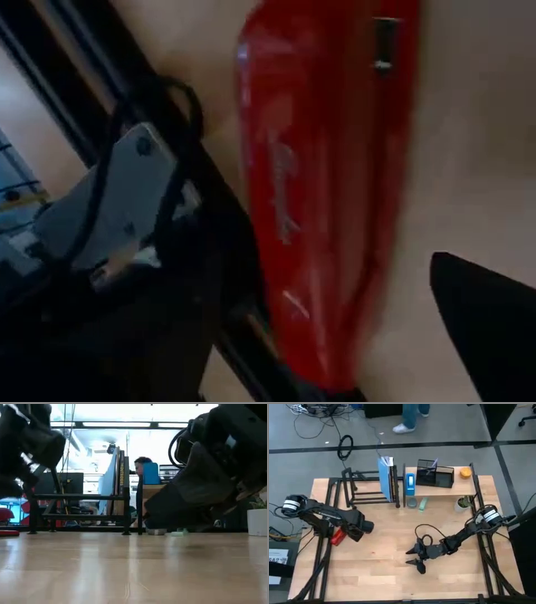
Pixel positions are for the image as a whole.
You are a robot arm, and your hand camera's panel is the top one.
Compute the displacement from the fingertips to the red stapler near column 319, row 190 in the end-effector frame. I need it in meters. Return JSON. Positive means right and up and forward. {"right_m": -0.002, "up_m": 0.022, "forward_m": 0.009}
